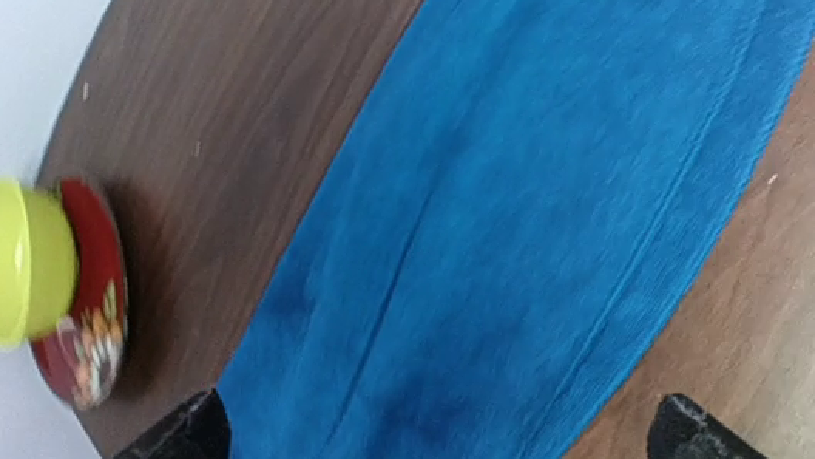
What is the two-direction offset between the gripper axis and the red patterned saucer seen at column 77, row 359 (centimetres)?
left 24.3 cm and down 14.9 cm
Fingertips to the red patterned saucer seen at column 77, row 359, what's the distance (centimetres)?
31.5 cm
